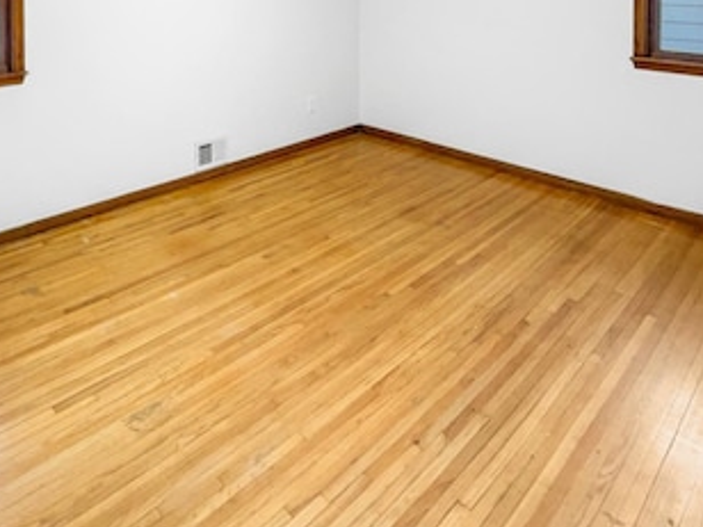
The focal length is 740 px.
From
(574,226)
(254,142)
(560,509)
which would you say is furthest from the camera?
(254,142)

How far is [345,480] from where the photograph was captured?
224 centimetres

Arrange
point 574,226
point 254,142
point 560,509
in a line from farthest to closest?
point 254,142 → point 574,226 → point 560,509

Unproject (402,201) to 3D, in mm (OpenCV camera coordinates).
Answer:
(308, -410, 5000)

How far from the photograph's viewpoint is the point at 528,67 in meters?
5.56

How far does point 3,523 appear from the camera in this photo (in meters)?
1.92

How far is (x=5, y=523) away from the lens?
192cm

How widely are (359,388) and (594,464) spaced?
77 cm

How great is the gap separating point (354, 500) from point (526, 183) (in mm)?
3863

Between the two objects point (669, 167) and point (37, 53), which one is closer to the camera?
point (37, 53)

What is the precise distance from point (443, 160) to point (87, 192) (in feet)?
9.49

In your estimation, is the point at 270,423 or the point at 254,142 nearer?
the point at 270,423

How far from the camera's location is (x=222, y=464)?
2.26 metres

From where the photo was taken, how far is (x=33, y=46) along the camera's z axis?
387 cm

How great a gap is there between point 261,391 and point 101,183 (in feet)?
7.80

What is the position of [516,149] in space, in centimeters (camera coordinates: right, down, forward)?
(117, -85, 576)

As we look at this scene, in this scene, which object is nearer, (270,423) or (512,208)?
(270,423)

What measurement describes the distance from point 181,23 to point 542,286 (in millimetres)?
2837

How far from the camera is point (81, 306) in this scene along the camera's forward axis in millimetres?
3264

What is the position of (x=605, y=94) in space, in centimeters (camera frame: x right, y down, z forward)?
(161, -111, 519)

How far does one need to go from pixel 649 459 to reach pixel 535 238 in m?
2.13

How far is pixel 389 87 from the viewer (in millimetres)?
6479

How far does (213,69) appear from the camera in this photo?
5.15 m
